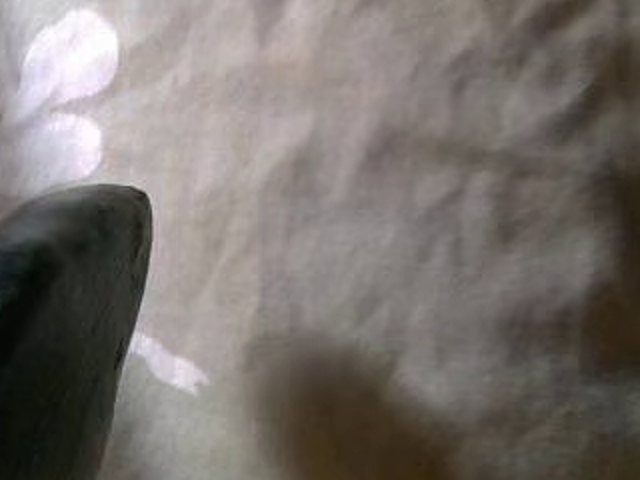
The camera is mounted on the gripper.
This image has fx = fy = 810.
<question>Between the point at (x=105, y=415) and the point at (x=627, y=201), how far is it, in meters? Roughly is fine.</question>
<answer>around 0.08 meters</answer>
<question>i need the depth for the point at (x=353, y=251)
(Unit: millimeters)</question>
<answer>around 119 millimeters</answer>
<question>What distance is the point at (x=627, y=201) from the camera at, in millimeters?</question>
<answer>around 112 millimeters</answer>
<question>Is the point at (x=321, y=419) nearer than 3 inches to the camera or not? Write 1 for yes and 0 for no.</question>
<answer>0</answer>
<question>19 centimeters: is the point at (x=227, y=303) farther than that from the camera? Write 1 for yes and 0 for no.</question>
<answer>0</answer>
